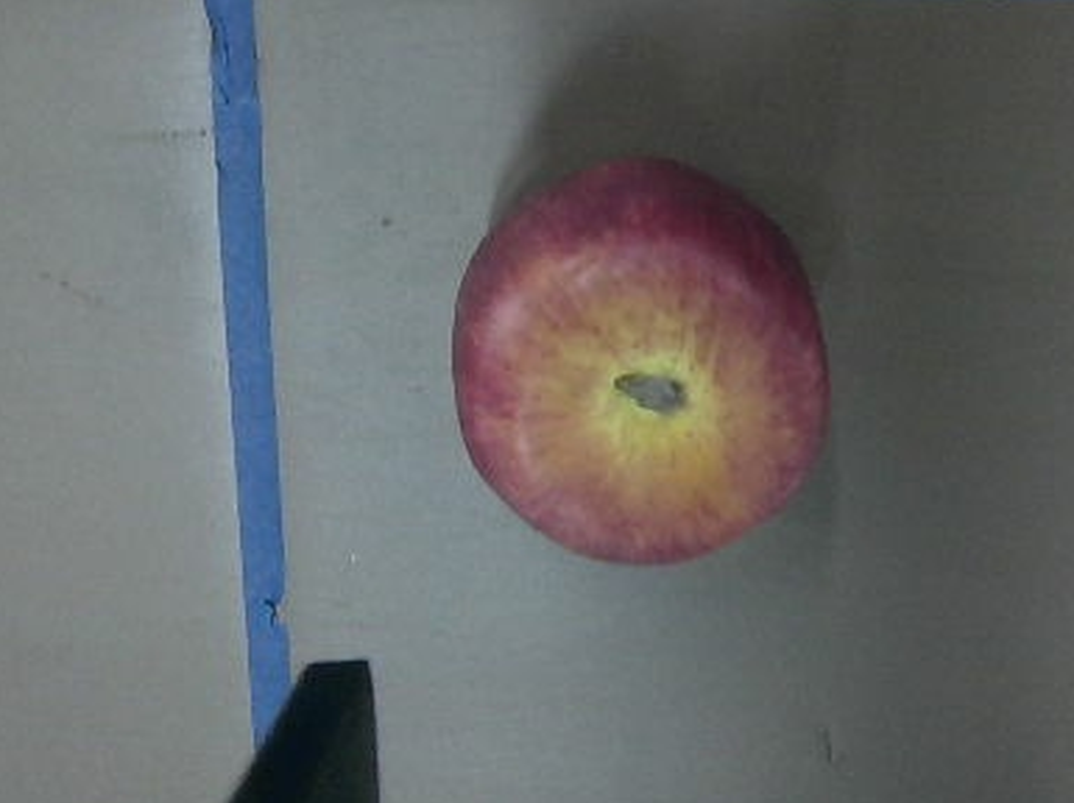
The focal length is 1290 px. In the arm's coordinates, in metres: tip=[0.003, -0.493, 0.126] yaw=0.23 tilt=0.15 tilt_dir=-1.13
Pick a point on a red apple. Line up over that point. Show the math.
Red apple: pixel (637, 324)
Spot straight below the gripper: (718, 429)
Gap right in the image: about -0.014 m
Gap up in the image: about 0.021 m
Image right, in the arm's axes = (cos(yaw), sin(yaw)) = (cos(0.23), sin(0.23)) = (0.974, 0.228)
Image up, in the arm's axes = (-sin(yaw), cos(yaw)) = (-0.228, 0.974)
Move = gap right * image right + gap up * image up = -0.014 * (0.974, 0.228) + 0.021 * (-0.228, 0.974) = (-0.018, 0.017) m
Target = tip + move = (0.003, -0.493) + (-0.018, 0.017) = (-0.015, -0.476) m
Length of the move = sqrt((-0.018)^2 + 0.017^2) = 0.025 m
Lined up already (within 0.02 m)? 0.025 >= 0.02, so no
